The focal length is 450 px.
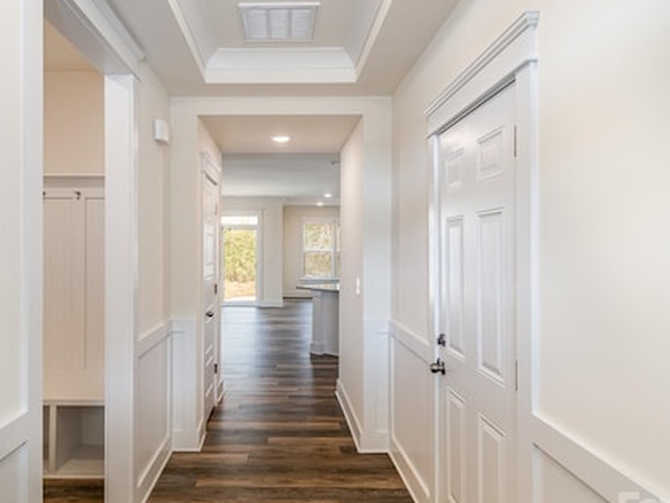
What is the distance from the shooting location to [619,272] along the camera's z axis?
116 centimetres

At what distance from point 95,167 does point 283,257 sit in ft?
30.4

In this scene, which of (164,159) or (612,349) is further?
(164,159)

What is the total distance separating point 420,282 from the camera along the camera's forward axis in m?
2.61

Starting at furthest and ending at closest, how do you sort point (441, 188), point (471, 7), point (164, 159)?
1. point (164, 159)
2. point (441, 188)
3. point (471, 7)

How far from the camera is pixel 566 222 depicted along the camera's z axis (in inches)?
53.2

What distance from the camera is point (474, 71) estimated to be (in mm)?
1858

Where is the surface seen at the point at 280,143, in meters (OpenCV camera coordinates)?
(-0.51, -0.97, 4.04)

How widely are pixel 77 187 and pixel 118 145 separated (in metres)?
0.81

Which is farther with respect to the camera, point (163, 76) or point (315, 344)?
point (315, 344)

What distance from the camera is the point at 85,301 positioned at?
9.07 feet

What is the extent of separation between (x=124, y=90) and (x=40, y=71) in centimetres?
92

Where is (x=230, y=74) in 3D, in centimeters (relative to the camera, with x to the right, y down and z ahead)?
(-68, -114, 282)

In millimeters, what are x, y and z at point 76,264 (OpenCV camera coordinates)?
(-1707, 84, 2766)

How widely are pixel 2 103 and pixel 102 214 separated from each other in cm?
176

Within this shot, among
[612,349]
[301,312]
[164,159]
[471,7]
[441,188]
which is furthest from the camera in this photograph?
[301,312]

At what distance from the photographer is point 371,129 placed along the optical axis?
3.23 metres

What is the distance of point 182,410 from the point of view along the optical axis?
3.11 metres

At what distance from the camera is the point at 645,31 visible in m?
1.08

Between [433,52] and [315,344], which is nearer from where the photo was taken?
[433,52]

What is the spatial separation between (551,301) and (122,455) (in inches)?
82.6

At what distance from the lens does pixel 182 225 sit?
3.07 metres

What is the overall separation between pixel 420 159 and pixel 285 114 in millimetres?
1078
